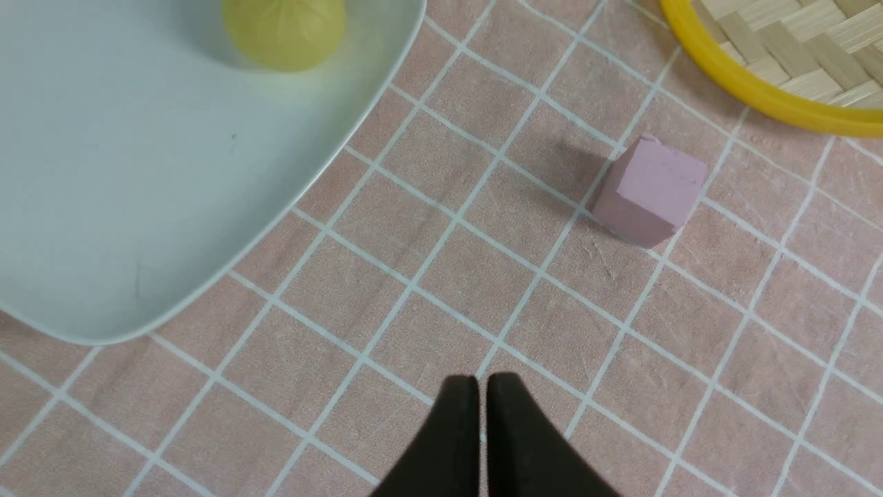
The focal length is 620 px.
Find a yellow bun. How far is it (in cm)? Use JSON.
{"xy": [283, 31], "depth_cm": 27.8}
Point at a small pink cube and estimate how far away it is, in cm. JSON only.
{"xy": [648, 190], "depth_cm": 28.5}
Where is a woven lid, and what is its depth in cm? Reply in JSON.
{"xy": [786, 76], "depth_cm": 33.9}
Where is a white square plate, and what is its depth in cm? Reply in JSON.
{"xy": [139, 179], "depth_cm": 29.1}
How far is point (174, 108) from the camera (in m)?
0.301
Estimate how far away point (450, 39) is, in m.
0.334
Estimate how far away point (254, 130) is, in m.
0.302
